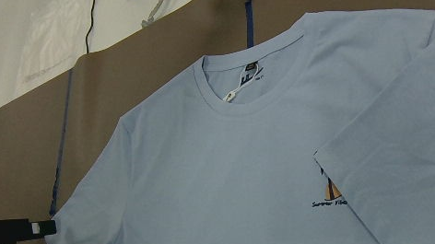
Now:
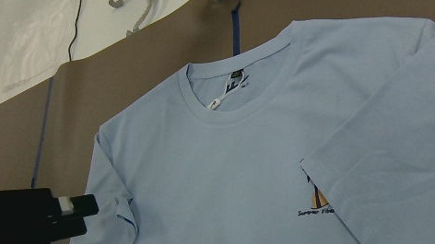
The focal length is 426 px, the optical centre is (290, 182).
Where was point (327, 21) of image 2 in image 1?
[340, 13]
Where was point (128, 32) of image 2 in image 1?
[143, 23]
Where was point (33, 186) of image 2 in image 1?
[58, 176]
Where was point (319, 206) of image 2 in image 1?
[332, 198]
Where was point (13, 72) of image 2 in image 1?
[32, 62]
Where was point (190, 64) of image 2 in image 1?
[205, 57]
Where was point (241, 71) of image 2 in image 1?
[255, 63]
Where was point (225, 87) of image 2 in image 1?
[240, 79]
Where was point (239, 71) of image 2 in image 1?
[253, 63]
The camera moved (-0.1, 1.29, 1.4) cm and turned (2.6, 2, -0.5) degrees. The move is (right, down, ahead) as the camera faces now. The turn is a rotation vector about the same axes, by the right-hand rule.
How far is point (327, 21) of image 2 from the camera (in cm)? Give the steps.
Same point in image 1: (340, 13)
Lens distortion: small
Without the rotation = (340, 13) rotated by (-2.6, -2, 0.5) degrees = (326, 36)
Shift in y = 36 - 21 = 15 px
Pixels from centre = 36 - 182 = -146 px
Depth = (focal length · move down - pixels from centre · move ahead) / shift = (426 · 1.29 - (-146) · 1.4) / 15 = (549.54 - (-204.4)) / 15 = 753.94 / 15 = 50.3 cm
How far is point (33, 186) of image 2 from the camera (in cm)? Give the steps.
Same point in image 1: (58, 176)
Lens distortion: small
Without the rotation = (58, 176) rotated by (-2.6, -2, 0.5) degrees = (38, 193)
Shift in y = 193 - 186 = 7 px, too small to triangulate
Estimated depth ≈ 68.0 cm
